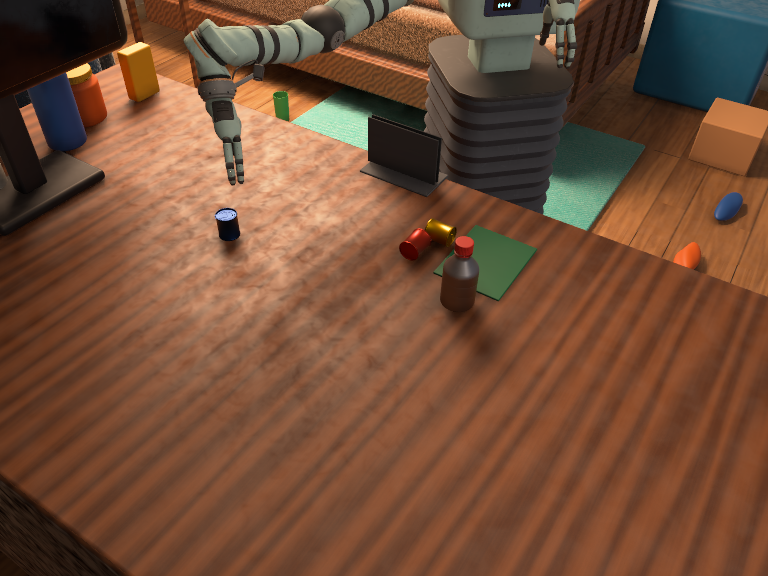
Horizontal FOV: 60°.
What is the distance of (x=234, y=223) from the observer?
52.42 inches

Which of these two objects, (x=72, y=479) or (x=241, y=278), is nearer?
(x=72, y=479)

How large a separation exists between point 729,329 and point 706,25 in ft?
9.533

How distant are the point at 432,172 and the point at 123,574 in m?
0.982

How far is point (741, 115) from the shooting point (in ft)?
10.796

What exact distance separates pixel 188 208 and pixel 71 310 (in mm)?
341

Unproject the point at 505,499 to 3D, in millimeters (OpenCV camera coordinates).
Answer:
(172, 299, 945)

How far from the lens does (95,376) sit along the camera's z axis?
3.585 ft

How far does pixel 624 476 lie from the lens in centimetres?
97.6

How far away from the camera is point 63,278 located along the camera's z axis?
4.141ft

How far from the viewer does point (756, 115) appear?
329.3cm

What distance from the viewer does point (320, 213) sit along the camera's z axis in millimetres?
1424

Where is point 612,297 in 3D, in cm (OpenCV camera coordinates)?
(42.7, 1.8, 125.1)

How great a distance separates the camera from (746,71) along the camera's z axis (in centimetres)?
350.7

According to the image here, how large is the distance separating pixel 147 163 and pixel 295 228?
1.424 ft

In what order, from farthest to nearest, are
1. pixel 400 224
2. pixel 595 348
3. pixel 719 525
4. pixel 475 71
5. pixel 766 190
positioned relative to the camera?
pixel 766 190
pixel 475 71
pixel 400 224
pixel 595 348
pixel 719 525

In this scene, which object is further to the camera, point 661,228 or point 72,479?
point 661,228

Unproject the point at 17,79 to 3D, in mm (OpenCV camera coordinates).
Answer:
(-697, -397, 1275)

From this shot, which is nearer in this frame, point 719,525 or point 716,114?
point 719,525

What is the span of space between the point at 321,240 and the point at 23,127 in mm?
641

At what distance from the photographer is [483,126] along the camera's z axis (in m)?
1.655

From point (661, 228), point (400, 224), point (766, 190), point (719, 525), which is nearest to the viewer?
point (719, 525)

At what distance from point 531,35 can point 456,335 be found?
0.847m
